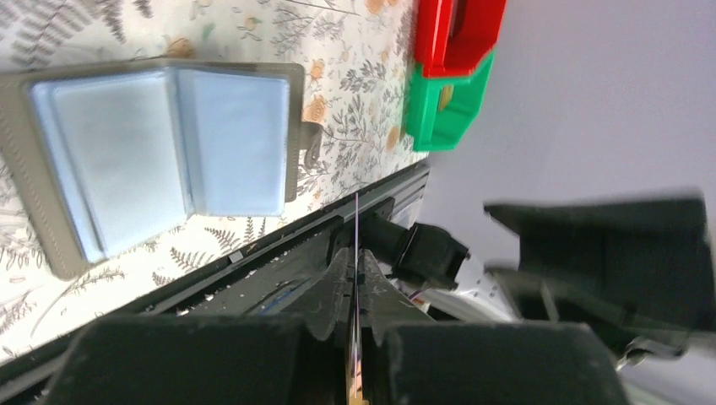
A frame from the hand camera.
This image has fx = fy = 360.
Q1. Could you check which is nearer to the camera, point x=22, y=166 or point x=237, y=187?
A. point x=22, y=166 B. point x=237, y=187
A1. A. point x=22, y=166

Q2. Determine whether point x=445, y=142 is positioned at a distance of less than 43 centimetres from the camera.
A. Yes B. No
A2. B. No

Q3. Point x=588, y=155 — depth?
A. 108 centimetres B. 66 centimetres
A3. B. 66 centimetres

